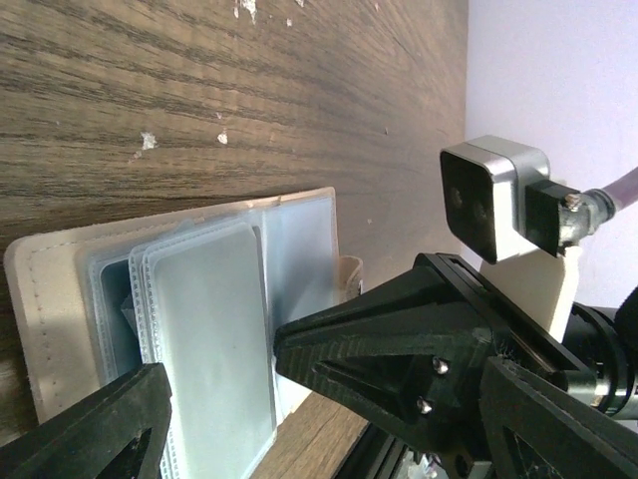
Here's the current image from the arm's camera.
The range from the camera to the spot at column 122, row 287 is 0.100 meters.
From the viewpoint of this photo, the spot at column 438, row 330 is 0.144 meters away.
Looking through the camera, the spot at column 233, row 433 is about 0.129 meters away.
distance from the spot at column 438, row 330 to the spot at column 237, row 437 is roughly 0.080 meters
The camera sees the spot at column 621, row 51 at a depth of 0.617 meters.
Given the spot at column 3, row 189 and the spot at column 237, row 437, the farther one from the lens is the spot at column 237, row 437.
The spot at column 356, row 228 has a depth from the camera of 0.262 meters.
